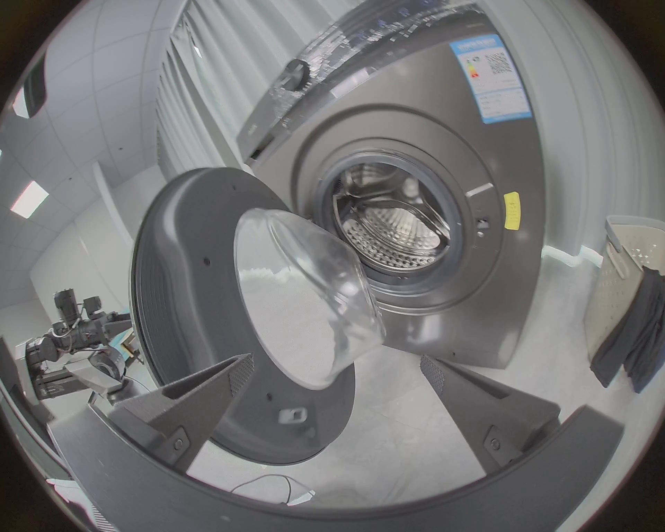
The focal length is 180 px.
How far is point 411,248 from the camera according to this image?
58.2 cm

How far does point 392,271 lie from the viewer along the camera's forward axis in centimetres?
46.6

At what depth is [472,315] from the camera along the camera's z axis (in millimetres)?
316

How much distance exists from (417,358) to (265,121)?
2.592 feet

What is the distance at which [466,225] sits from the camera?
241 millimetres

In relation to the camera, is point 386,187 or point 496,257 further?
point 386,187

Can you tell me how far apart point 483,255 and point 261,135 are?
1.641 feet

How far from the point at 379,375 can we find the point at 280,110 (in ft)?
2.542

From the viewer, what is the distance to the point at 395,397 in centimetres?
46.1

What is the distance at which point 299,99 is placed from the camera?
24.2 cm

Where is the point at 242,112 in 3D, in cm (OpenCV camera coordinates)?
(-59.1, -100.3, 88.3)

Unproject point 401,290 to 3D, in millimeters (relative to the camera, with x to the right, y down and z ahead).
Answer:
(160, 57, 404)

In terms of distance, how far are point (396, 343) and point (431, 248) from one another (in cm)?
34.8

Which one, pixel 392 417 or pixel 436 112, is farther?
pixel 392 417

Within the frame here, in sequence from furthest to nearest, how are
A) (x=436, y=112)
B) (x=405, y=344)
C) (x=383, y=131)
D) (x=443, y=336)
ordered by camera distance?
1. (x=405, y=344)
2. (x=443, y=336)
3. (x=383, y=131)
4. (x=436, y=112)

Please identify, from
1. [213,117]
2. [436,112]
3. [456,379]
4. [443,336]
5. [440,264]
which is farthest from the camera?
[213,117]

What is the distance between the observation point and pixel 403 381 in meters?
0.496

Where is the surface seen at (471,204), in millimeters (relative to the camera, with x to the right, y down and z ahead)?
(204, -90, 218)

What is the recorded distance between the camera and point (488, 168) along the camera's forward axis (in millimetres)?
172

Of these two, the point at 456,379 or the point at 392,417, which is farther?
the point at 392,417

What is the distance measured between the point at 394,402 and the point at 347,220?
0.650 metres

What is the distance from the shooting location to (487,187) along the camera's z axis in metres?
0.187

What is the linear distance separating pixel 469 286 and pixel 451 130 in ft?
0.878
